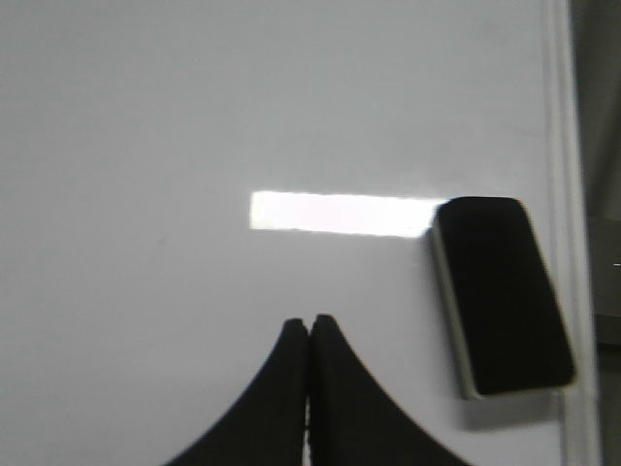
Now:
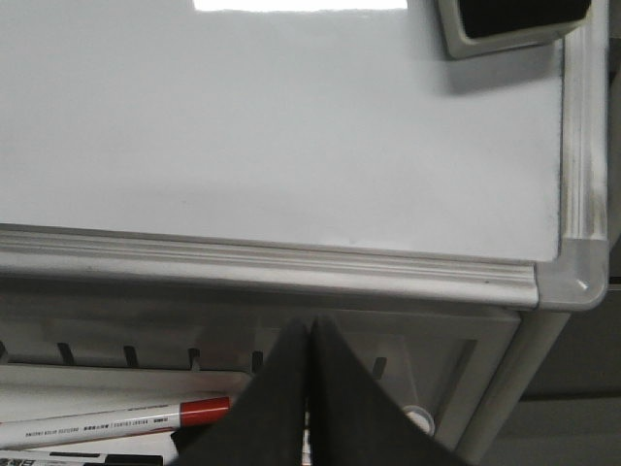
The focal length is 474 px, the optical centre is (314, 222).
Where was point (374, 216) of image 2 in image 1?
out of view
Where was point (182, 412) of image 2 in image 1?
out of view
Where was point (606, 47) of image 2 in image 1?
[597, 395]
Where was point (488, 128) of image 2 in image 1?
[502, 463]
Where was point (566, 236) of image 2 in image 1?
out of view
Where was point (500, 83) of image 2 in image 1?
[509, 423]
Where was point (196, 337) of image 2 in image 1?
out of view
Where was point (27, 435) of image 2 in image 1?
out of view
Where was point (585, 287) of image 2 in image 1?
out of view
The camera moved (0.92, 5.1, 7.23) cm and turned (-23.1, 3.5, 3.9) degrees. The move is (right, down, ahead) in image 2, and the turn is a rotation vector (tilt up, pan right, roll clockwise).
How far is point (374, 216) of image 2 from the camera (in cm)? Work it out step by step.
In image 1: out of view, so can't triangulate
Estimated depth: about 20.1 cm
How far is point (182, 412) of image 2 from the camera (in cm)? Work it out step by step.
In image 1: out of view, so can't triangulate
Estimated depth: about 29.7 cm
